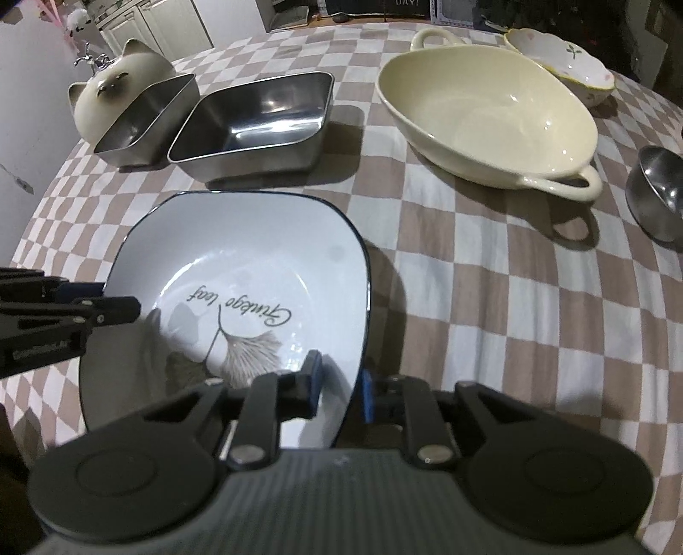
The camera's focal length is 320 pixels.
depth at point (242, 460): 0.052m
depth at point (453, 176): 0.218m
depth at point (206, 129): 0.262m
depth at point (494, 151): 0.223m
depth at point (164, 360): 0.177m
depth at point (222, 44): 1.585m
